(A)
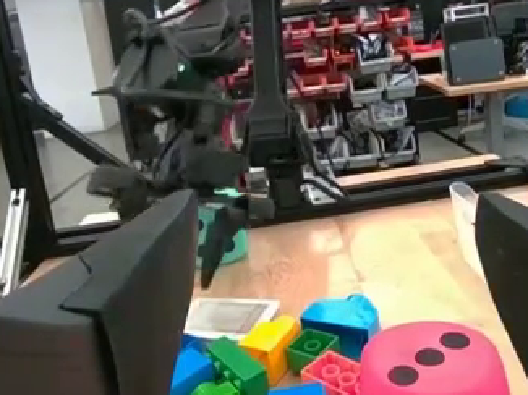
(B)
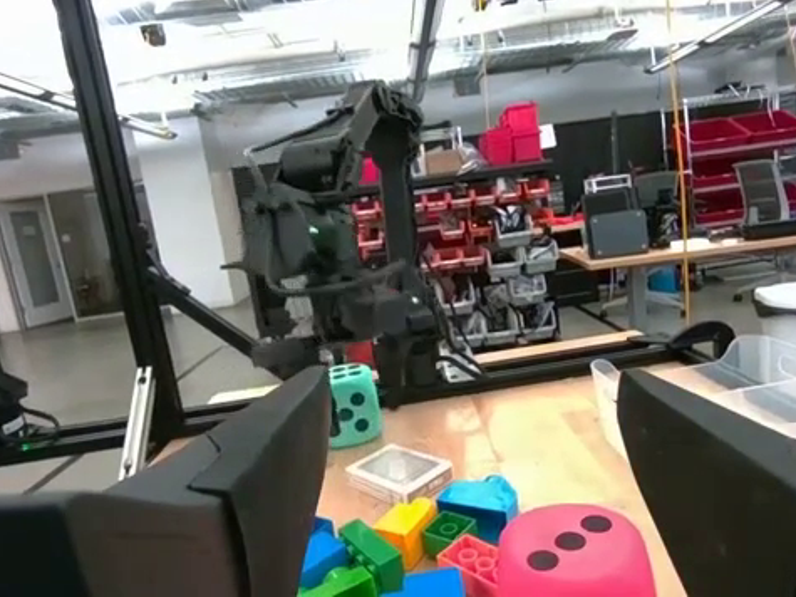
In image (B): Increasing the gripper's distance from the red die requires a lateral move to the left.
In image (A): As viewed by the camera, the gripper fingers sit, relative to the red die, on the left.
